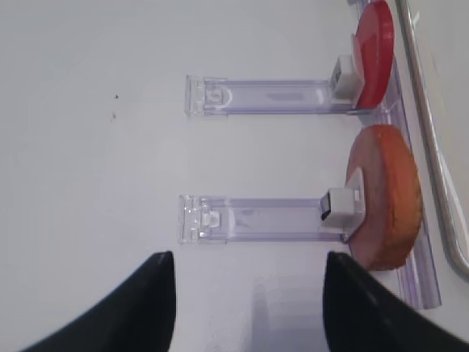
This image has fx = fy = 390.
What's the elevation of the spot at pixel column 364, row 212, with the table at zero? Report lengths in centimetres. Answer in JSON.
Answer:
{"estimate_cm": 6.0}
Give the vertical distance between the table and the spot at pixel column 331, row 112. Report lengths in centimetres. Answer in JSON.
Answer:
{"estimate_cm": 0.0}
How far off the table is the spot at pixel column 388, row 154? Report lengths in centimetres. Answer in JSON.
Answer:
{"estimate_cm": 9.7}
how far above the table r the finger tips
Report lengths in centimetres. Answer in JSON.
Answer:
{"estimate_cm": 17.4}
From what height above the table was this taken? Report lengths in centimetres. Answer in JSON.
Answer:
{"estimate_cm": 29.7}
